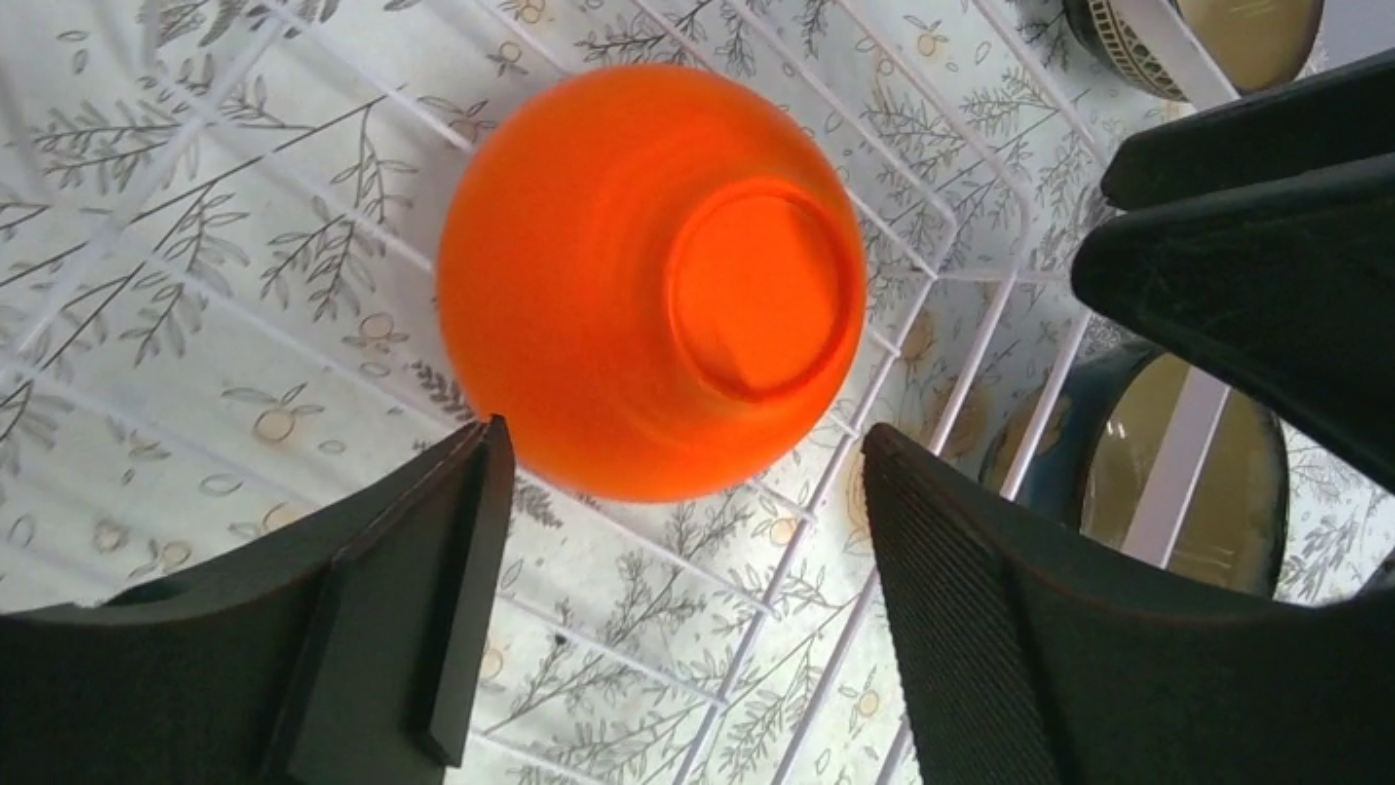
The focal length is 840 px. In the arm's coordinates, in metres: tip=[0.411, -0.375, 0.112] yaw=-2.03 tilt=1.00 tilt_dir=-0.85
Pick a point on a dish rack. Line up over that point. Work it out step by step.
Dish rack: at (20, 384)
Going straight down, the gripper lands at: (610, 418)
Error right in the image ≈ -0.108 m
Error up in the image ≈ 0.006 m
Image right, in the arm's axes = (cos(yaw), sin(yaw)) = (cos(-2.03), sin(-2.03)) = (-0.443, -0.896)
Image up, in the arm's axes = (-sin(yaw), cos(yaw)) = (0.896, -0.443)
Move = error right · image right + error up · image up = -0.108 · (-0.443, -0.896) + 0.006 · (0.896, -0.443) = (0.053, 0.094) m
Goal = tip + move = (0.411, -0.375) + (0.053, 0.094) = (0.464, -0.281) m
Distance to move = √(0.053² + 0.094²) = 0.108 m
Already lined up (within 0.02 m)? 0.108 ≥ 0.02, so no
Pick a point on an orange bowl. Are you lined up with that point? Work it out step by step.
Orange bowl: at (651, 279)
Going straight down, the gripper lands at: (610, 418)
Error right in the image ≈ 0.003 m
Error up in the image ≈ 0.028 m
Image right, in the arm's axes = (cos(yaw), sin(yaw)) = (cos(-2.03), sin(-2.03)) = (-0.443, -0.896)
Image up, in the arm's axes = (-sin(yaw), cos(yaw)) = (0.896, -0.443)
Move = error right · image right + error up · image up = 0.003 · (-0.443, -0.896) + 0.028 · (0.896, -0.443) = (0.024, -0.015) m
Goal = tip + move = (0.411, -0.375) + (0.024, -0.015) = (0.435, -0.390) m
Distance to move = √(0.024² + (-0.015)²) = 0.028 m
Lined up (within 0.02 m)? 0.028 ≥ 0.02, so no
